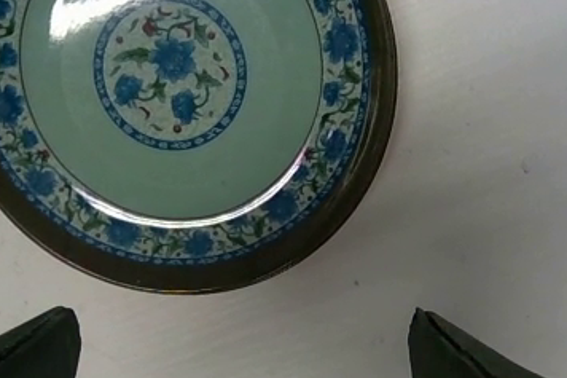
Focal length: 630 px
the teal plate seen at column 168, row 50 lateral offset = 2.9cm to the left.
